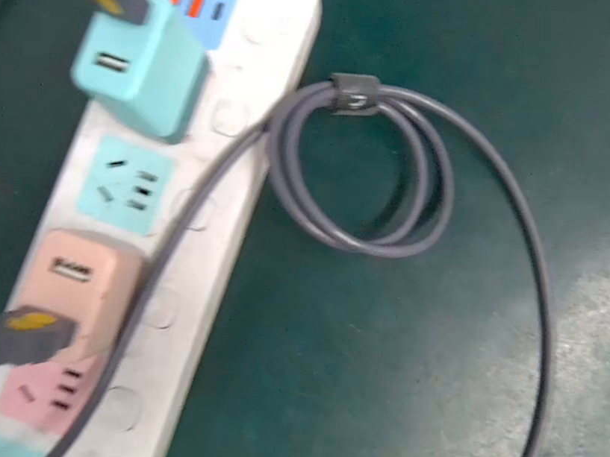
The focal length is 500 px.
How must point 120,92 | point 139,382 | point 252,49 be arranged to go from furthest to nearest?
1. point 252,49
2. point 139,382
3. point 120,92

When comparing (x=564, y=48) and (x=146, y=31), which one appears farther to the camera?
(x=564, y=48)

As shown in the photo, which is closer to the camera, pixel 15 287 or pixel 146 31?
pixel 146 31

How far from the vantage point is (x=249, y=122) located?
9.02 inches

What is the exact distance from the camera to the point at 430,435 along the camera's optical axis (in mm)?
233

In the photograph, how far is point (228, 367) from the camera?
0.792 feet

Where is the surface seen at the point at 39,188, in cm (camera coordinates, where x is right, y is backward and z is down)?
(-12.7, -25.9, -1.7)

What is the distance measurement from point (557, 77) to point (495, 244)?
0.090m

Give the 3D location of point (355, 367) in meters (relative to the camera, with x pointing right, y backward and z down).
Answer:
(0.025, -0.239, 0.064)

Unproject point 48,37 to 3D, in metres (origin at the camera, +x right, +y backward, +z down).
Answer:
(-0.126, -0.270, -0.088)

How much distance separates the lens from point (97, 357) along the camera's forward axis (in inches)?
8.52

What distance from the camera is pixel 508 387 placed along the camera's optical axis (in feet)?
0.769

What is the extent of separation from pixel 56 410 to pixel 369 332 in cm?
13.8

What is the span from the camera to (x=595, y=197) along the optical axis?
0.807 ft

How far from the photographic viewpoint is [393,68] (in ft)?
0.853

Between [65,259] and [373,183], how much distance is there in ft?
0.457

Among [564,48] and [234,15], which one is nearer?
[234,15]

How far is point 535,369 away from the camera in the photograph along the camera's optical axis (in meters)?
0.235

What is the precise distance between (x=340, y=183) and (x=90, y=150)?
0.113m

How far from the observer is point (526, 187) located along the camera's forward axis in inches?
9.78

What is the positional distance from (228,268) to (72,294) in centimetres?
6.8

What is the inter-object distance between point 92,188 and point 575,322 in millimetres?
233

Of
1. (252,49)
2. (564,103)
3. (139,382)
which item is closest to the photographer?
(139,382)
